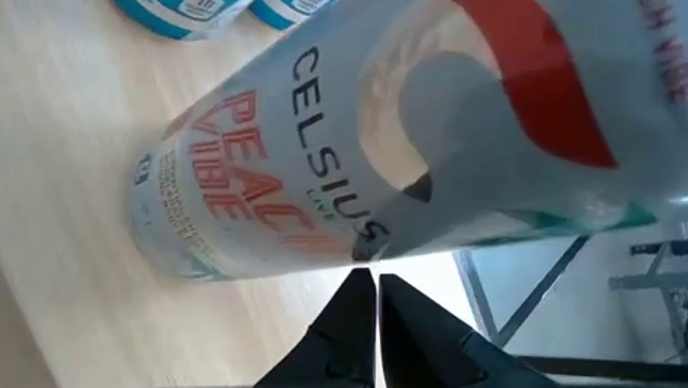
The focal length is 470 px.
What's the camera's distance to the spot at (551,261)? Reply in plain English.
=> Its depth is about 2.43m.
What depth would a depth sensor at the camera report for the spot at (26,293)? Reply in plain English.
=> It's 0.13m away.
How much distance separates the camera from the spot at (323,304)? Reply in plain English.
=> The depth is 0.20m.
